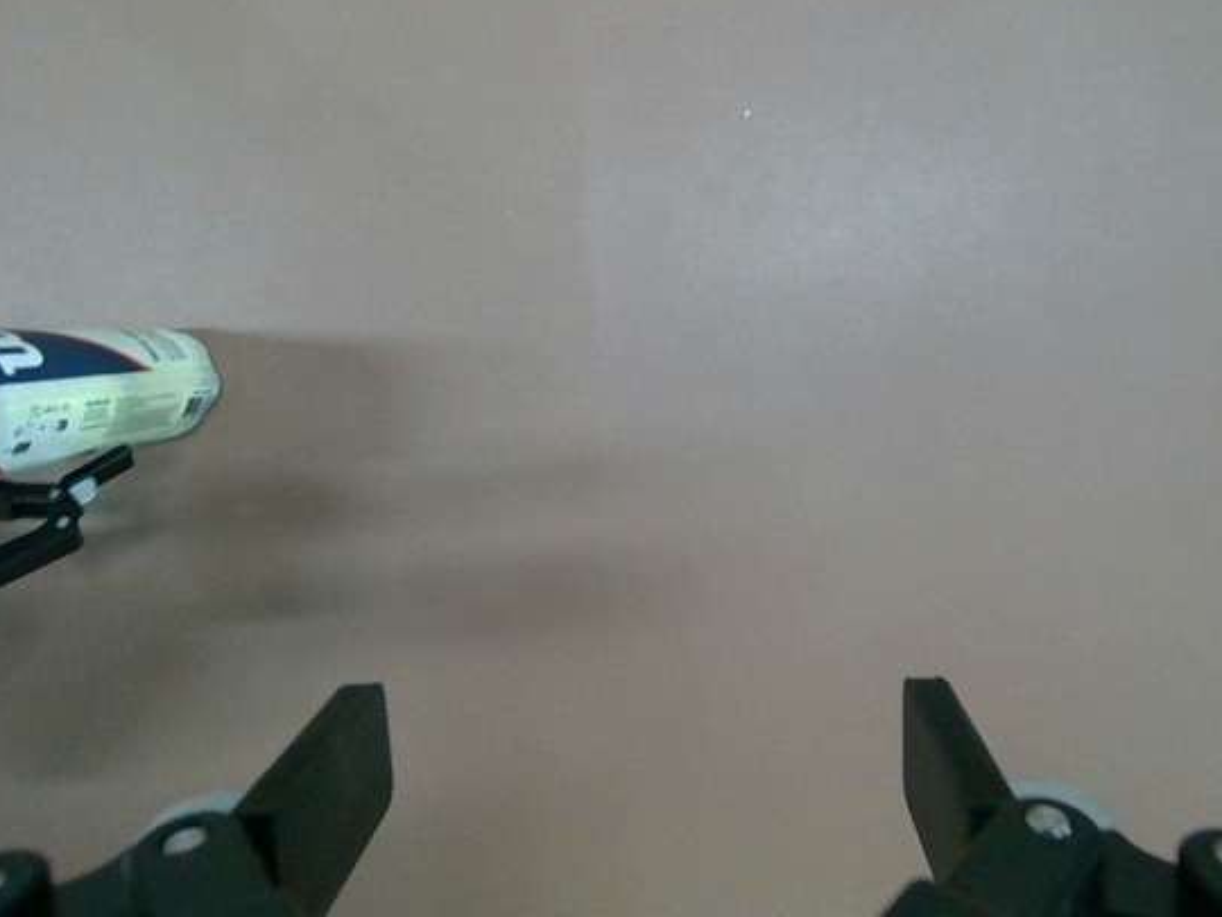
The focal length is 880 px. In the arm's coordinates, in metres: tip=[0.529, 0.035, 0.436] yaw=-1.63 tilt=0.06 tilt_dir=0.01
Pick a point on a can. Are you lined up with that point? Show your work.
Can: at (89, 390)
Spot straight below the gripper: (686, 431)
Gap right in the picture ≈ -0.319 m
Gap up in the picture ≈ 0.039 m
Picture right, in the arm's axes = (cos(yaw), sin(yaw)) = (cos(-1.63), sin(-1.63)) = (-0.059, -0.998)
Picture up, in the arm's axes = (-sin(yaw), cos(yaw)) = (0.998, -0.059)
Move = gap right · picture right + gap up · picture up = -0.319 · (-0.059, -0.998) + 0.039 · (0.998, -0.059) = (0.058, 0.316) m
Target = tip + move = (0.529, 0.035) + (0.058, 0.316) = (0.587, 0.351) m
Length of the move = √(0.058² + 0.316²) = 0.321 m
Lined up (within 0.02 m)? 0.321 ≥ 0.02, so no
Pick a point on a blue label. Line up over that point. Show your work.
Blue label: at (23, 356)
Spot straight below the gripper: (686, 431)
Gap right in the picture ≈ -0.325 m
Gap up in the picture ≈ 0.059 m
Picture right, in the arm's axes = (cos(yaw), sin(yaw)) = (cos(-1.63), sin(-1.63)) = (-0.059, -0.998)
Picture up, in the arm's axes = (-sin(yaw), cos(yaw)) = (0.998, -0.059)
Move = gap right · picture right + gap up · picture up = -0.325 · (-0.059, -0.998) + 0.059 · (0.998, -0.059) = (0.078, 0.321) m
Target = tip + move = (0.529, 0.035) + (0.078, 0.321) = (0.607, 0.356) m
Length of the move = √(0.078² + 0.321²) = 0.330 m
Lined up to begin with (within 0.02 m)? 0.330 ≥ 0.02, so no
